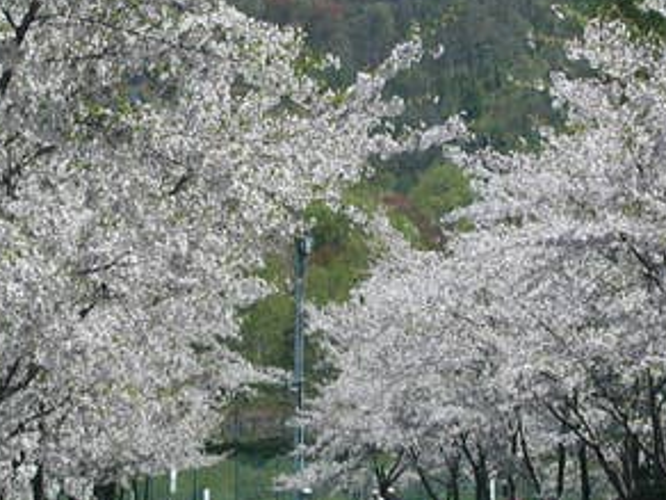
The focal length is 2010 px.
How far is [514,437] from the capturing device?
38.3m

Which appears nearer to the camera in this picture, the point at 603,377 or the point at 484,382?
the point at 603,377

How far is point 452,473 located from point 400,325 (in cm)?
1027

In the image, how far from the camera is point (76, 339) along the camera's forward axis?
14.1 meters

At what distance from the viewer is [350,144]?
45.5 feet

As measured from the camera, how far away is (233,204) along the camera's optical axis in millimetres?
12746

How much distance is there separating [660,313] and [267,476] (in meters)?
59.4

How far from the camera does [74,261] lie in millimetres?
13391

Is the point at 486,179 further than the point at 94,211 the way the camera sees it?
Yes

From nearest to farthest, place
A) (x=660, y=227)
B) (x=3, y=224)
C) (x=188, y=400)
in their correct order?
(x=3, y=224) → (x=660, y=227) → (x=188, y=400)

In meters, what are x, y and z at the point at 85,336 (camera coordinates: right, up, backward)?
(-1.72, -0.60, -14.14)

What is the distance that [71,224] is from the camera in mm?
12659

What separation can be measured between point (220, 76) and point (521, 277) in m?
13.0

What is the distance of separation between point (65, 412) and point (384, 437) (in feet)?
105

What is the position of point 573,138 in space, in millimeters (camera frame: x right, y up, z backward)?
(2804, 1303, -23335)

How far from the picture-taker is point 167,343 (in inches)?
770

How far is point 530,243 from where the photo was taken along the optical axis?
22585mm

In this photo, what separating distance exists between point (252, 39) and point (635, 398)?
17.1 meters

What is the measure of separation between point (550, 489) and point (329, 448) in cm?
2335

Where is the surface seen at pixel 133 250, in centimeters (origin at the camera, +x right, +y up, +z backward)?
(-133, 0, -1350)

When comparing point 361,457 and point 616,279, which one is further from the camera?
point 361,457

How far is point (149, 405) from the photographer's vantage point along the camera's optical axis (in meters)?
20.5

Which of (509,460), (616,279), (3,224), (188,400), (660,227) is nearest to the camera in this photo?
(3,224)
